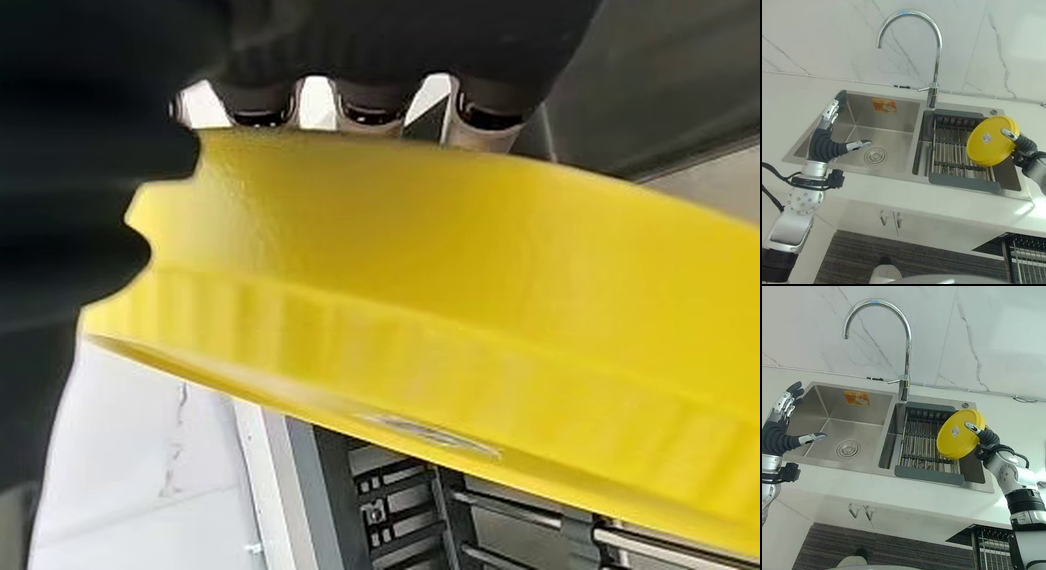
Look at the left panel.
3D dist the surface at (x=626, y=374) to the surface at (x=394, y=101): 6 cm.
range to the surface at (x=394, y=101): 10 cm.
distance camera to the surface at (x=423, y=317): 8 cm.
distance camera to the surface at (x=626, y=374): 7 cm.
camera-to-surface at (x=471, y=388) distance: 8 cm.
